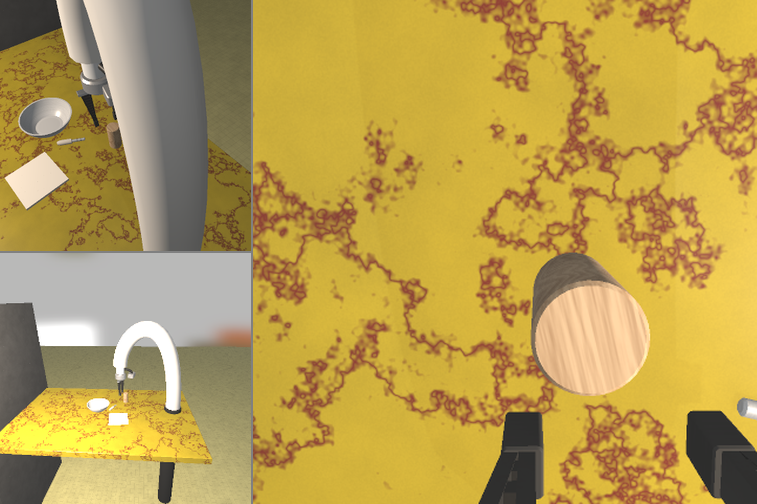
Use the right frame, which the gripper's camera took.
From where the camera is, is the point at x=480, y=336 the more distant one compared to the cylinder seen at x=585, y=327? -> yes
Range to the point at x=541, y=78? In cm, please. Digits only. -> 15
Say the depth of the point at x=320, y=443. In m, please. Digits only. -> 0.17
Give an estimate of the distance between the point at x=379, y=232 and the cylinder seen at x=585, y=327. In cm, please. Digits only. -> 9
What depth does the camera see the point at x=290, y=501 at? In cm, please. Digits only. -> 17
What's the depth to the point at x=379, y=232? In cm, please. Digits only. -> 16
